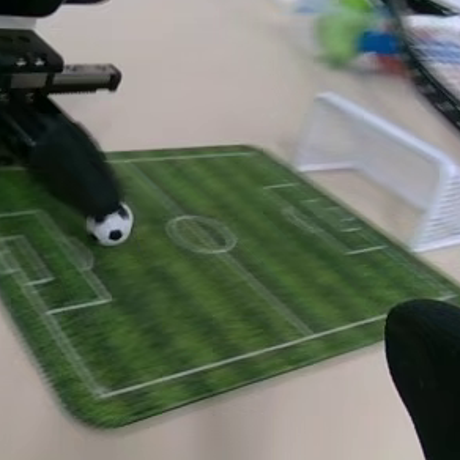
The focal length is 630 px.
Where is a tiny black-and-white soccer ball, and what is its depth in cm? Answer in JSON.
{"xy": [112, 226], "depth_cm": 28.5}
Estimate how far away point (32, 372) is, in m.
0.22
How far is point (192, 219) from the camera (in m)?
0.34
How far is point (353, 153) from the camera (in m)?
0.44
